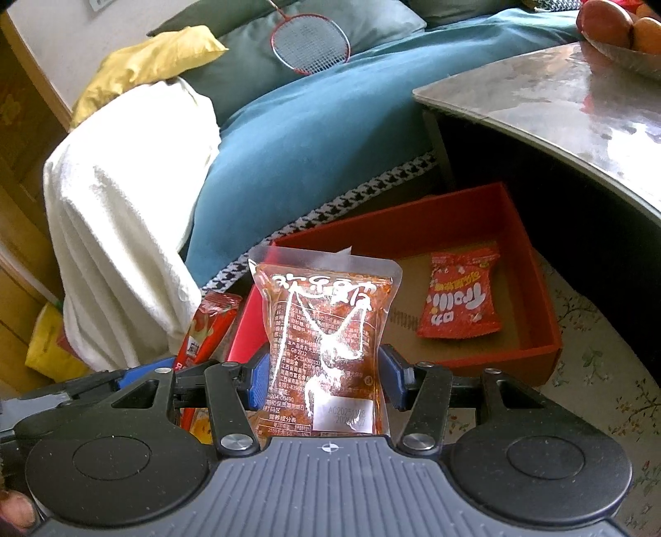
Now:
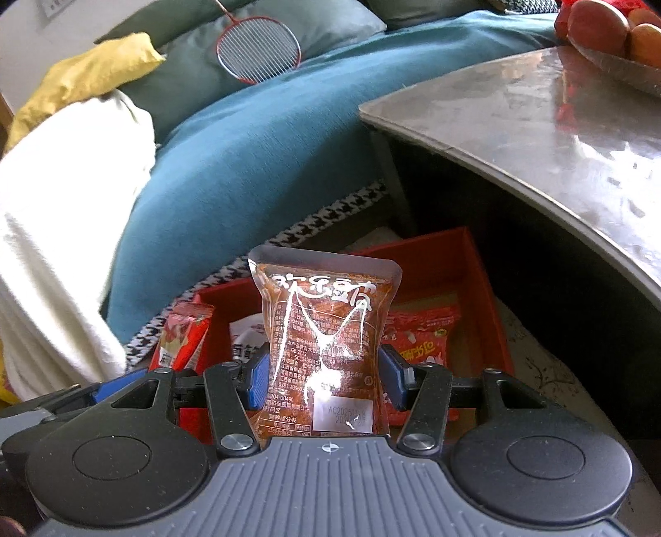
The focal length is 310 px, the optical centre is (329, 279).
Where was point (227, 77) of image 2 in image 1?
[283, 68]
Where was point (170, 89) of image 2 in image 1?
[228, 77]
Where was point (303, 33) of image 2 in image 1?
[350, 29]
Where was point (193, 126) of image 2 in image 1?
[254, 110]
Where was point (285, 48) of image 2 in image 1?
[335, 42]
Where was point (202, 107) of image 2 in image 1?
[260, 94]
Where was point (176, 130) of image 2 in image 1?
[237, 114]
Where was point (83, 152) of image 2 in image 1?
[160, 124]
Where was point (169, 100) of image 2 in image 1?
[228, 87]
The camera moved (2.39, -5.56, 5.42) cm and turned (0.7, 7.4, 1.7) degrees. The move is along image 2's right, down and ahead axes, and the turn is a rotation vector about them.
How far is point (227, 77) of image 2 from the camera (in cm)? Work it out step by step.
Same point in image 1: (283, 68)
Lens distortion: too large to triangulate
Depth by eye ≈ 61.3 cm
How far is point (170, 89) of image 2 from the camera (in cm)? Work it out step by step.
Same point in image 1: (228, 77)
Lens distortion: too large to triangulate
Depth by eye ≈ 59.3 cm
